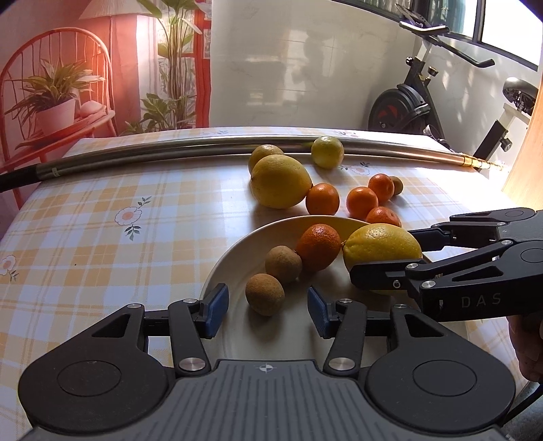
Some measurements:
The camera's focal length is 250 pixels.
Grasp planning: width of the orange located at (x=319, y=245) (m)? Number only.
Answer: 0.036
Of the two, the orange located at (x=319, y=245) and the exercise bike located at (x=404, y=109), which one is farther back?
Answer: exercise bike
Estimate depth: the white plate located at (x=247, y=336). Report lengths in m. Number only.
Answer: 0.157
